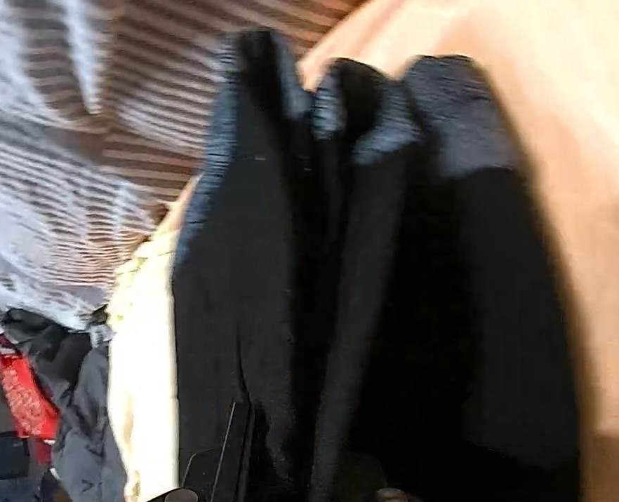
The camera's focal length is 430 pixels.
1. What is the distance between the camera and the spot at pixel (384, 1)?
Measured from the camera, the spot at pixel (384, 1) is 19.1 centimetres away.
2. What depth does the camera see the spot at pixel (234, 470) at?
The spot at pixel (234, 470) lies at roughly 8.0 centimetres from the camera.
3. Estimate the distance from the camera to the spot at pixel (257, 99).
The scene depth at the spot at pixel (257, 99) is 12.9 centimetres.
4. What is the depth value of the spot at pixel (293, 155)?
The estimated depth of the spot at pixel (293, 155) from the camera is 12.2 centimetres.
